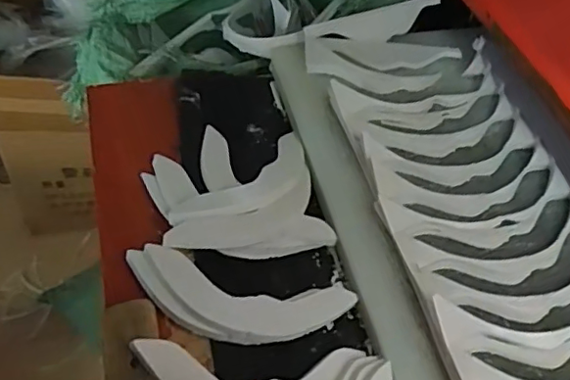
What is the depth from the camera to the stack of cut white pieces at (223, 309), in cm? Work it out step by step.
Edge pixels: (127, 257), (356, 303)
Physical span across the view ≈ 20.3 cm
Span in pixels = √((356 - 127)² + (303 - 257)²) = 234 px
Focal length ≈ 580 px
Distance from the camera = focal length × physical span / span in pixels = 580 × 20.3 / 234 = 50.3 cm
